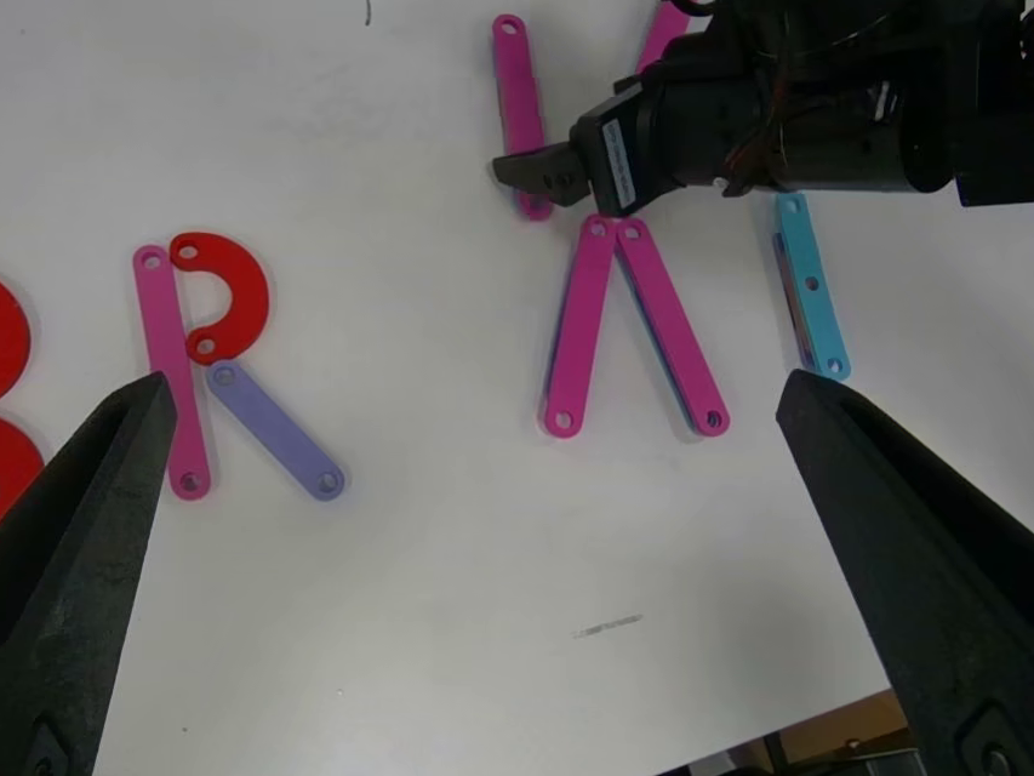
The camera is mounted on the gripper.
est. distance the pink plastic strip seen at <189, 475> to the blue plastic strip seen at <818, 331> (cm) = 35
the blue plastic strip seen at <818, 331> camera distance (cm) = 45
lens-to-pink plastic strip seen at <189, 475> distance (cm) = 37
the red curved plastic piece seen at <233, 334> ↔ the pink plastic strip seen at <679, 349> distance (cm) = 24
